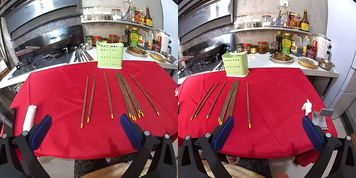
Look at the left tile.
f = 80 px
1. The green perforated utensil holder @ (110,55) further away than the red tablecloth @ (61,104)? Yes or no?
Yes
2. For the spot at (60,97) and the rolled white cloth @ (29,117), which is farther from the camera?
spot at (60,97)
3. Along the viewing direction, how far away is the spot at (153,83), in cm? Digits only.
33.6
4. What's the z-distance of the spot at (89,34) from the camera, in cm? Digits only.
75.9
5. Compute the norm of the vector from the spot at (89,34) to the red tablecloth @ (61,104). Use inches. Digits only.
31.1
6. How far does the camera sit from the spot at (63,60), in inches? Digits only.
23.1
